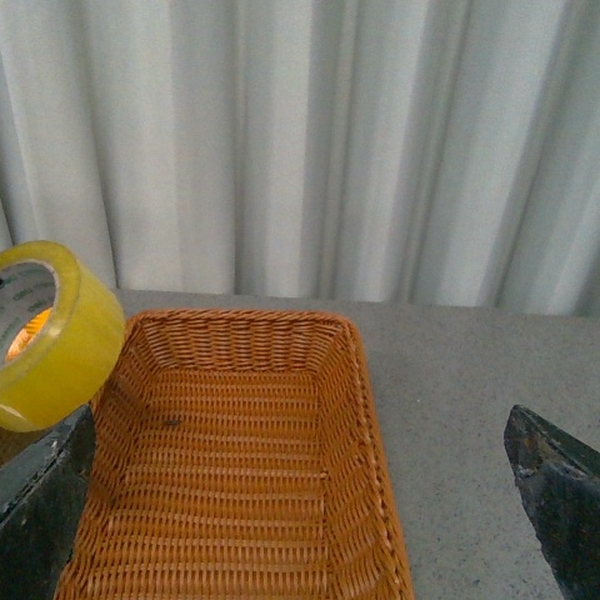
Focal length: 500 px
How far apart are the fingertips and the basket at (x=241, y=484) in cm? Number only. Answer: 32.9
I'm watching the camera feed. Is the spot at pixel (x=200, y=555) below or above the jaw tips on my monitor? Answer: below
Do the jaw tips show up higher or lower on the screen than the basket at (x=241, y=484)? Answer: higher
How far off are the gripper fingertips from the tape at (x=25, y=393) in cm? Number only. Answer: 20.4
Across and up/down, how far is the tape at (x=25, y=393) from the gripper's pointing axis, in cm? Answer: left: 12.6 and down: 10.0
